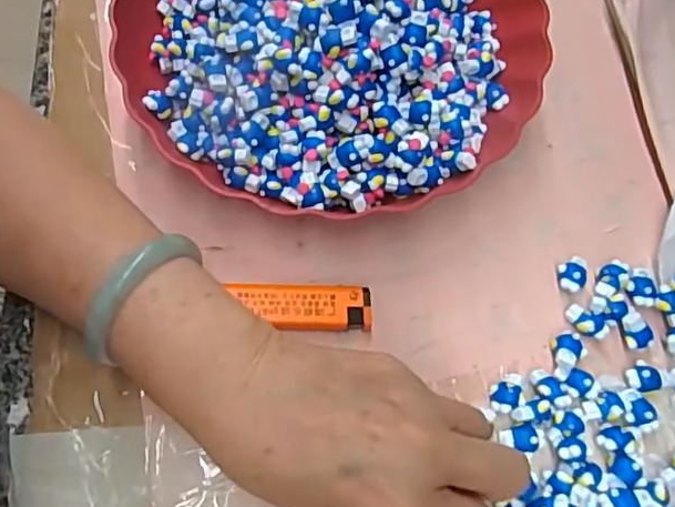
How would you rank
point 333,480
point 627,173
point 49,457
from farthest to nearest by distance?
point 627,173 → point 49,457 → point 333,480

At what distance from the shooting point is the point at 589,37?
0.427m

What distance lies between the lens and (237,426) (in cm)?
24.5

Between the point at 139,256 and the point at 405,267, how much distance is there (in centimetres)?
15.7

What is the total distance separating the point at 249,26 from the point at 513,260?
199 mm

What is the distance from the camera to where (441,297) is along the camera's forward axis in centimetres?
35.4

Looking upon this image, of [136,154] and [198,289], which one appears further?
[136,154]

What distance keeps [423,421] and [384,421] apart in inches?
0.64

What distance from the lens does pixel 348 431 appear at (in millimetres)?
245

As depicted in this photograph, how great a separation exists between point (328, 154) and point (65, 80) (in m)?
0.176

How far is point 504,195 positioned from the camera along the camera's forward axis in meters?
0.382

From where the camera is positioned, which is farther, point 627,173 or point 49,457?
point 627,173

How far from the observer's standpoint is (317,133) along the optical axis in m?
0.331

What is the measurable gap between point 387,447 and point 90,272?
14.0 cm

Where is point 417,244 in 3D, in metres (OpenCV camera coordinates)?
(0.044, -0.005, 0.362)

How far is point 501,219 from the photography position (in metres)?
0.377

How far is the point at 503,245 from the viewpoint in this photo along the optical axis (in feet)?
1.216

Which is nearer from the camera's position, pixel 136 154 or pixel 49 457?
pixel 49 457

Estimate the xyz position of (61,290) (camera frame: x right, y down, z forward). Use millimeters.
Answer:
(-120, 16, 262)

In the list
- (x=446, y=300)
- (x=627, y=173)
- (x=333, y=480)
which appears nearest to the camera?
(x=333, y=480)

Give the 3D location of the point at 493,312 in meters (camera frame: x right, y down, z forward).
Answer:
(0.085, 0.032, 0.355)

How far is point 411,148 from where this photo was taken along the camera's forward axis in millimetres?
331

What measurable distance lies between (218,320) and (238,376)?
1.02 inches
